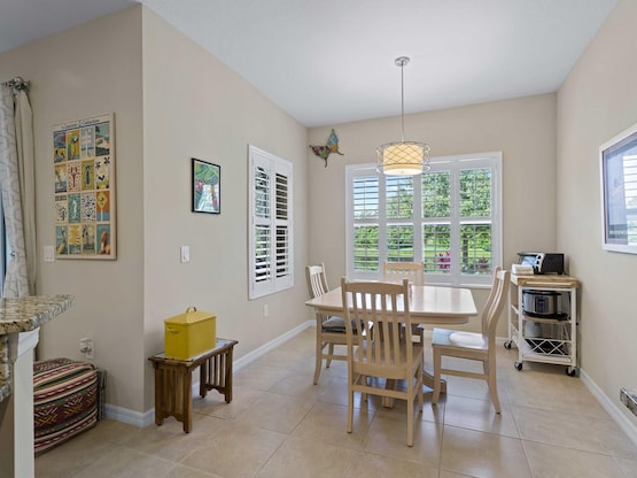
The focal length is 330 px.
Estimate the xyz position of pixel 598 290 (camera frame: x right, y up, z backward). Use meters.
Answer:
(2.15, -0.39, -2.46)

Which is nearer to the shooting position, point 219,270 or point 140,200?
point 140,200

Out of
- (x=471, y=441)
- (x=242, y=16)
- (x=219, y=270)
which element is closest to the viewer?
(x=471, y=441)

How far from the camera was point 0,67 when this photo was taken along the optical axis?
2.84 meters

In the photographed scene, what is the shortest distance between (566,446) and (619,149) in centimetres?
187

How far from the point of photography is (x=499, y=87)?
339 cm

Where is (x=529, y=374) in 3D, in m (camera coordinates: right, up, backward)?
(1.92, -1.22, -2.95)

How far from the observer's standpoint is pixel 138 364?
2.28 meters

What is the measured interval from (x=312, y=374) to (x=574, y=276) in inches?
101

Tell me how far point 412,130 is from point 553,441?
3414 millimetres

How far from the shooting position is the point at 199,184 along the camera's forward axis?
8.94 feet

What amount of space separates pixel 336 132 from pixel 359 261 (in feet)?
5.86

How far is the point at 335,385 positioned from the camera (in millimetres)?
2815

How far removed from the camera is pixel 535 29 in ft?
7.94

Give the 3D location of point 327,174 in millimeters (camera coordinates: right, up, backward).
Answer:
(137, 901, -4620)

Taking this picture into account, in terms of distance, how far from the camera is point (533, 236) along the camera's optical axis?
142 inches

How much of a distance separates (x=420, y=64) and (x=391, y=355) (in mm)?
2497

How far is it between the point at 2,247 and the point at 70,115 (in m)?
1.31

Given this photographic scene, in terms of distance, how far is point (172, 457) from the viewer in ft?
6.34

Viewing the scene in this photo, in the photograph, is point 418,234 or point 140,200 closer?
point 140,200

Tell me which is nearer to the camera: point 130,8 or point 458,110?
point 130,8

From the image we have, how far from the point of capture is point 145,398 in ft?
7.48

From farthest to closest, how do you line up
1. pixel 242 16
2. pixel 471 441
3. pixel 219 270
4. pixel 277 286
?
pixel 277 286
pixel 219 270
pixel 242 16
pixel 471 441
